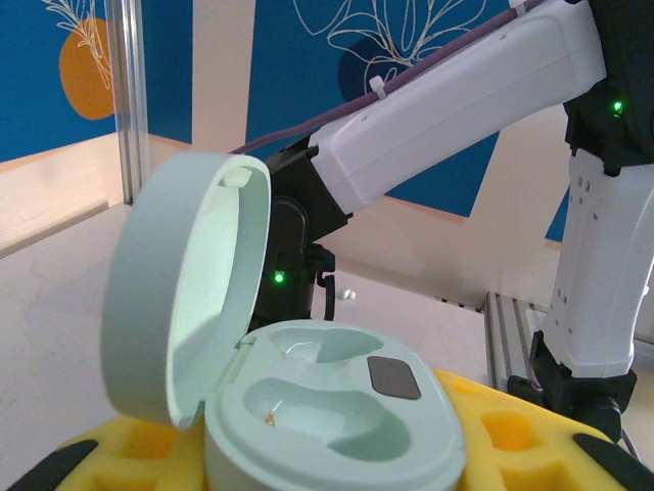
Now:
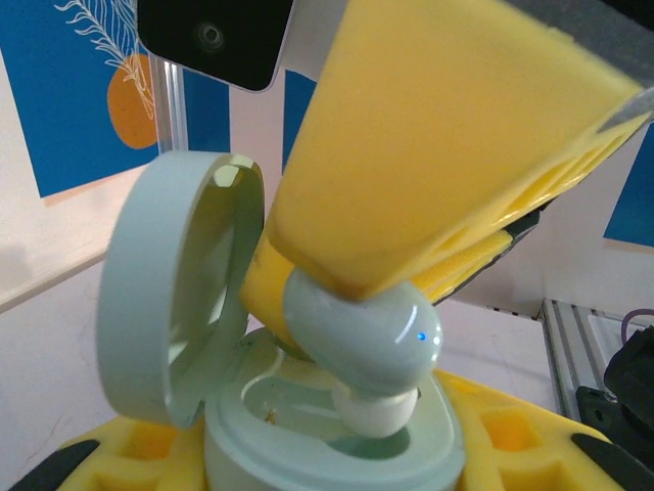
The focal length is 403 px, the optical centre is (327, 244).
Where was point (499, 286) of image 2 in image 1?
[448, 278]
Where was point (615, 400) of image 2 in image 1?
[540, 388]
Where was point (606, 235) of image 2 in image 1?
[547, 236]
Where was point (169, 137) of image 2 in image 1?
[126, 109]
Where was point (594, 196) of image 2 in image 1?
[539, 200]
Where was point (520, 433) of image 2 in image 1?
moved
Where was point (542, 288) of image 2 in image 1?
[487, 282]
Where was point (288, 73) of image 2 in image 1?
[255, 54]
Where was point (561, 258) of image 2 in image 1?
[506, 255]
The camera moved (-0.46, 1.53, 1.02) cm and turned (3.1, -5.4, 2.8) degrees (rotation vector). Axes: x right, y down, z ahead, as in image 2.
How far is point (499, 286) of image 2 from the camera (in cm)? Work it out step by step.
Same point in image 1: (448, 278)
Lens distortion: small
Without the rotation = (448, 278) rotated by (-3.1, 5.4, -2.8) degrees = (494, 294)
Parallax in y = 294 - 286 = 8 px, too small to triangulate
Estimated depth ~ 69.8 cm
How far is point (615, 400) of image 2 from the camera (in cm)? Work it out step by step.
Same point in image 1: (540, 388)
Lens distortion: small
Without the rotation = (540, 388) rotated by (-3.1, 5.4, -2.8) degrees = (605, 410)
Parallax in x = 605 - 615 = -10 px
Pixels from centre = 605 - 327 = 278 px
Depth = (focal length * move right - pixels from centre * move ahead) / parallax = (403 * (-0.46) - 278 * 1.02) / (-10) = (-185.38 - 283.56) / (-10) = -468.94 / (-10) = 46.9 cm
